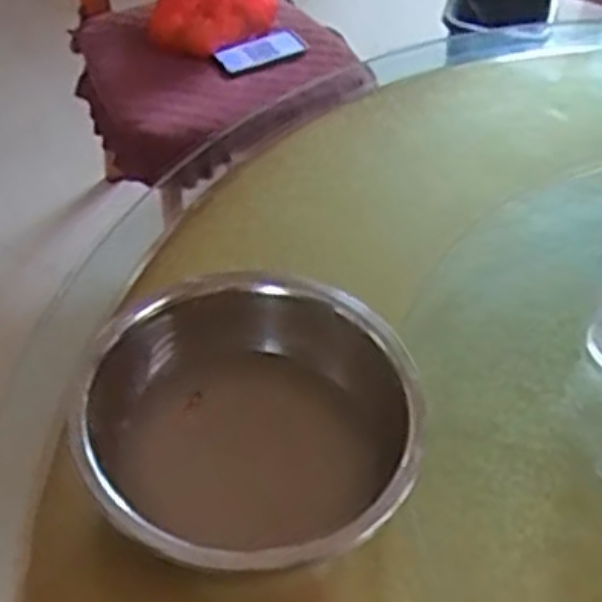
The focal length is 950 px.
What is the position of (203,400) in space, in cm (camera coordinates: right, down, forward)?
(-8.1, 8.1, 78.0)

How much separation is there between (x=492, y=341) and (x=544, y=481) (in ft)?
0.558

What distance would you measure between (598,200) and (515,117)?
0.509 feet

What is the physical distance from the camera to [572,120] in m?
1.117

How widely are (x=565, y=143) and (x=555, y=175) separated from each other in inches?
2.39

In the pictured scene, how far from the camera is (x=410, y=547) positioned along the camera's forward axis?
0.750 m

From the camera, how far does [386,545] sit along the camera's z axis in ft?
2.472

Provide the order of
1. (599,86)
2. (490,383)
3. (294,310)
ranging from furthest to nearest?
(599,86) → (490,383) → (294,310)

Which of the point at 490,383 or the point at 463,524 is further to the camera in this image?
the point at 490,383

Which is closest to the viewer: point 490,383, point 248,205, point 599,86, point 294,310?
point 294,310

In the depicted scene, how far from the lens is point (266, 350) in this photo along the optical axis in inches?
30.19

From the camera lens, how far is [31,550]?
0.734 metres

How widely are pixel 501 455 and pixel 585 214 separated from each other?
1.066 ft

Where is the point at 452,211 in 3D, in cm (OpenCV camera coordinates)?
(16.0, -9.5, 100.4)

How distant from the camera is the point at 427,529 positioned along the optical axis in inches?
29.81

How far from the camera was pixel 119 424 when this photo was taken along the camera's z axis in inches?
29.31

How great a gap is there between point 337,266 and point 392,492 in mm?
376

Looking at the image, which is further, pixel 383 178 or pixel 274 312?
pixel 383 178

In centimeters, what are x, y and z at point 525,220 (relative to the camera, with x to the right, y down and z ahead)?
(23.6, -8.5, 100.0)

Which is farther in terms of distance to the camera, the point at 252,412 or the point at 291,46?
the point at 291,46

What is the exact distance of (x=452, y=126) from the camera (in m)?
1.066

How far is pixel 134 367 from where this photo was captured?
2.401 feet

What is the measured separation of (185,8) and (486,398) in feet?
3.370
